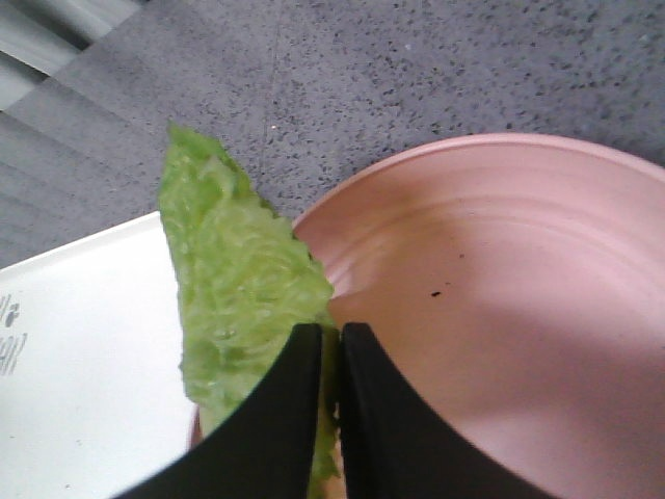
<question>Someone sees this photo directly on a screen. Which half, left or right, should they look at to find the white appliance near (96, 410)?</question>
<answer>left</answer>
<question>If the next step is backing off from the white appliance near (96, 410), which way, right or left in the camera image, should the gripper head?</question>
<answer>right</answer>
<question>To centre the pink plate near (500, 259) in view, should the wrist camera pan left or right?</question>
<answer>right</answer>
